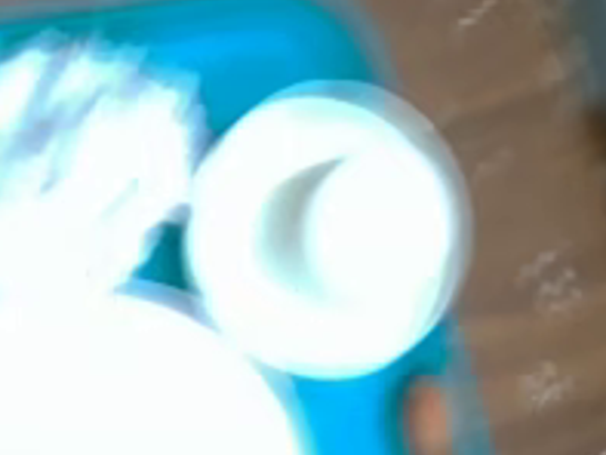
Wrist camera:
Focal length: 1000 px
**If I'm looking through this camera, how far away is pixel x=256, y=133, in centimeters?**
41.4 cm

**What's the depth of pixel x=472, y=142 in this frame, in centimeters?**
51.2 cm

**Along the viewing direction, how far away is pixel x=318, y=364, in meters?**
0.406 m

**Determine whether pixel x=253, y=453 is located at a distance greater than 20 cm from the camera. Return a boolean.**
true

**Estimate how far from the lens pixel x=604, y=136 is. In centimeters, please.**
54.3 cm

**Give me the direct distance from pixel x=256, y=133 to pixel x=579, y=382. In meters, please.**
0.225 m

